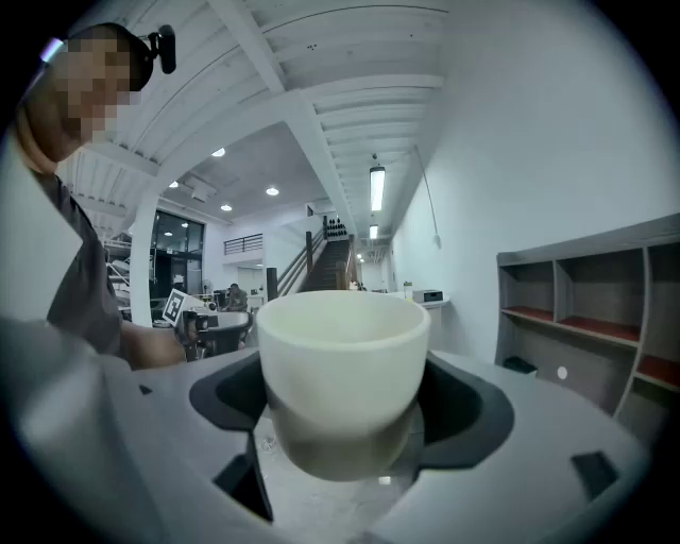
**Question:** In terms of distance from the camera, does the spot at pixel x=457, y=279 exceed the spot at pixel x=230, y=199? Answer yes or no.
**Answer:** no

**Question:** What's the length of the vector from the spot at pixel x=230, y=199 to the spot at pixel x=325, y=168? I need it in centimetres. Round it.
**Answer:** 727 centimetres

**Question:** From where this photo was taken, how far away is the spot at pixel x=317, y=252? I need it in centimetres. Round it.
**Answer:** 572 centimetres

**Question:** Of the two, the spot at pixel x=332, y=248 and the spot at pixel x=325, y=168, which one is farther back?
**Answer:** the spot at pixel x=332, y=248

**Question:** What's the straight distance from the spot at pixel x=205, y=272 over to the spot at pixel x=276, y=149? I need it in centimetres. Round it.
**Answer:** 642 centimetres

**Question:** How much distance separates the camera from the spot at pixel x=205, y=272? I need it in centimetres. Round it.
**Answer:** 640 centimetres

